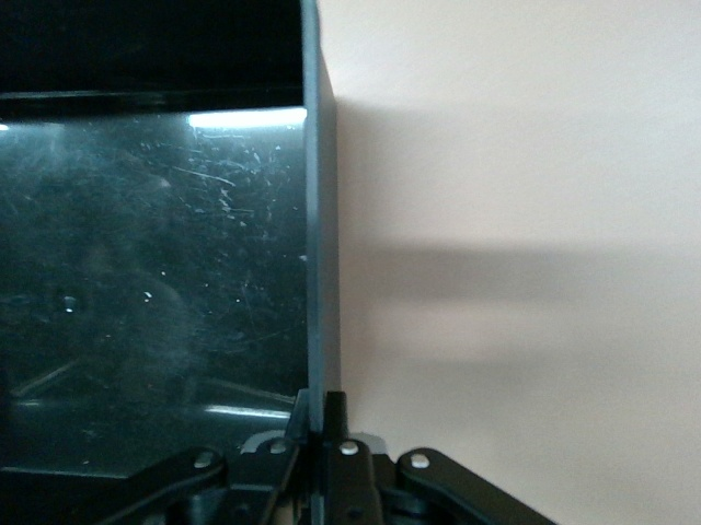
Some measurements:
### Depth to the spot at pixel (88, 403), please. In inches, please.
9.8 in

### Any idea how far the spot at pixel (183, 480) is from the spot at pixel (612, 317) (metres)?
0.218 m

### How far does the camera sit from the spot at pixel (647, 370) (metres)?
0.228 m

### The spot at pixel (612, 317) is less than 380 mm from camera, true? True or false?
true

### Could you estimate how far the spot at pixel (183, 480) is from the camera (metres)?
0.102 m

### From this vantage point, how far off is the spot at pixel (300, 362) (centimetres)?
23.3 cm

